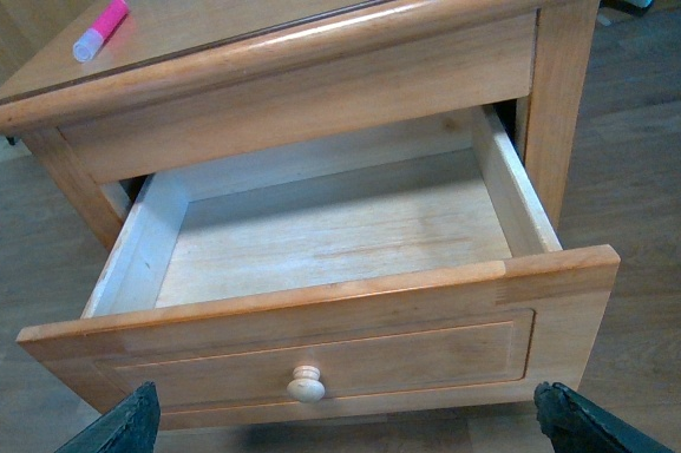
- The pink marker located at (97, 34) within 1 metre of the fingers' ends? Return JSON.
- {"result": true}
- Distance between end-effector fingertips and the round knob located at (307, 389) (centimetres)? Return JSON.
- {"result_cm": 20.8}
